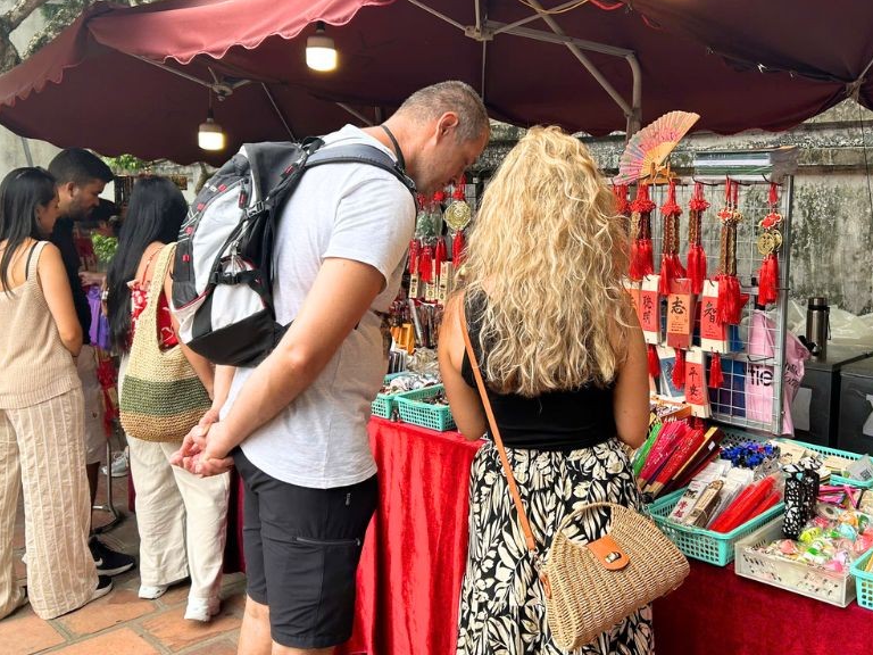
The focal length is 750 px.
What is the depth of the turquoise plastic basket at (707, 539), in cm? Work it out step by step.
Opposite edges: (646, 504), (772, 520)
Physical size: about 33.0 cm
Size in pixels = sqrt((772 - 646)^2 + (520 - 504)^2) = 127 px
Distance = focal length * physical size / size in pixels = 750 * 33.0 / 127 = 194.9 cm
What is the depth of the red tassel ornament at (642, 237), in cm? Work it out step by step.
Opposite edges: (643, 183), (641, 279)
Physical size: about 34.5 cm
Size in pixels = sqrt((643 - 641)^2 + (279 - 183)^2) = 96 px
Distance = focal length * physical size / size in pixels = 750 * 34.5 / 96 = 269.5 cm
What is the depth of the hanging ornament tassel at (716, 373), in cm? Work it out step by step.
Opposite edges: (716, 352), (716, 389)
Physical size: about 12.4 cm
Size in pixels = 389 - 352 = 37 px
Distance = focal length * physical size / size in pixels = 750 * 12.4 / 37 = 251.4 cm
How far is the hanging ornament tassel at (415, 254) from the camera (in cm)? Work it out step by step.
Opposite edges: (415, 238), (413, 276)
Physical size: about 18.7 cm
Size in pixels = sqrt((415 - 413)^2 + (276 - 238)^2) = 38 px
Distance = focal length * physical size / size in pixels = 750 * 18.7 / 38 = 369.1 cm
